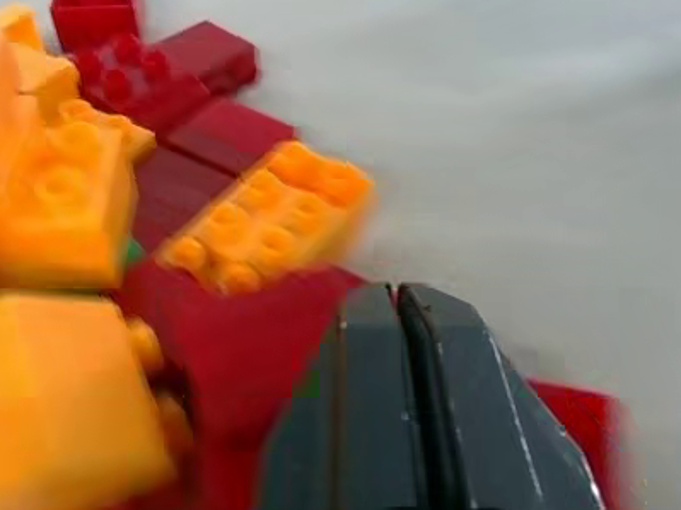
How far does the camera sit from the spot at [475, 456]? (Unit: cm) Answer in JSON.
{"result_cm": 6.1}
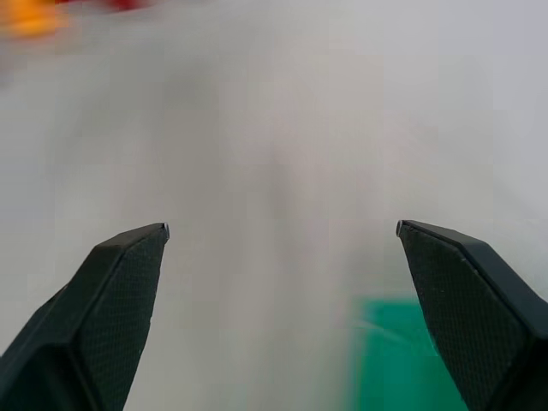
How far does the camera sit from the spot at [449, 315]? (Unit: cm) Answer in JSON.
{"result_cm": 7.5}
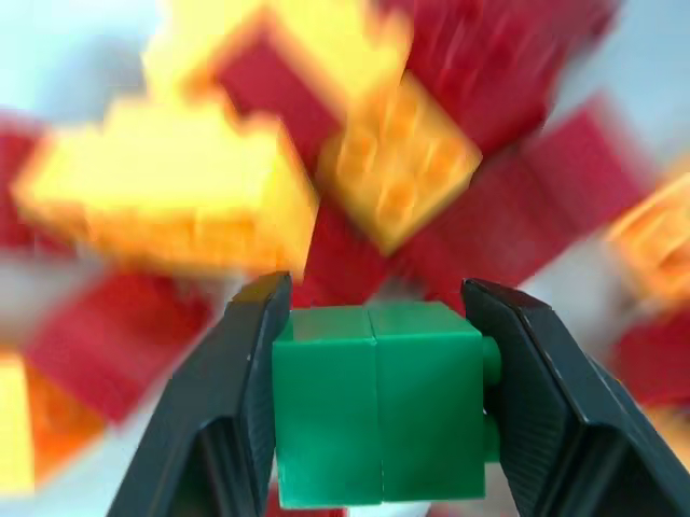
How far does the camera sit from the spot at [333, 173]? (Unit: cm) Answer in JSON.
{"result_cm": 11.1}
